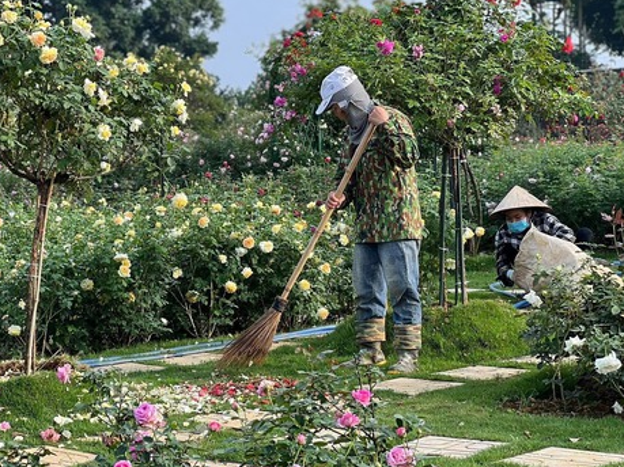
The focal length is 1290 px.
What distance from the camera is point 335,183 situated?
727cm

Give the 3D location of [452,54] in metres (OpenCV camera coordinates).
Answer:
(0.84, -1.08, 7.76)

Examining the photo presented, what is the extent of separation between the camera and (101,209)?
11943 mm

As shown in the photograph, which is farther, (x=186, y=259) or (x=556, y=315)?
(x=186, y=259)

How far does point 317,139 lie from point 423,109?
919 cm

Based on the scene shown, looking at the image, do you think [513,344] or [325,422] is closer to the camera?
[325,422]

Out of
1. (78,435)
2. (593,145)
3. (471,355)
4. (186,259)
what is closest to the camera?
(78,435)

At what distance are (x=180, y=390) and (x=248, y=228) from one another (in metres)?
2.94

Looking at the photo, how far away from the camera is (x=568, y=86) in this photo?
8273 mm

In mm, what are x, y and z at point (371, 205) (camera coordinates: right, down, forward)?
(322, -150, 6964)

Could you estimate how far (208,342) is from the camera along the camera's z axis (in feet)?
28.9

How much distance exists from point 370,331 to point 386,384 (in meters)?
0.52

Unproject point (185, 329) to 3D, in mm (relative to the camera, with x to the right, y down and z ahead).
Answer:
(-914, 692, 9347)

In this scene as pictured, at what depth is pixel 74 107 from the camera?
19.5 feet

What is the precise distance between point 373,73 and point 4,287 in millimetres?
2873

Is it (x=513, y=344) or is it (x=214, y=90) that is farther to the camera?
(x=214, y=90)

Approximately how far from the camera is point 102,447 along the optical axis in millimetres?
5273

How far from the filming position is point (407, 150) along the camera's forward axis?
6802 mm

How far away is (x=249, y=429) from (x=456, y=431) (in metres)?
2.24

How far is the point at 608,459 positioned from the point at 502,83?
3.59 m

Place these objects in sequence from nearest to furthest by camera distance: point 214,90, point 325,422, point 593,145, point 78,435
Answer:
1. point 325,422
2. point 78,435
3. point 593,145
4. point 214,90

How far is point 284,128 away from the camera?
8.72 meters

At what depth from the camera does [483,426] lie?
5.52 m
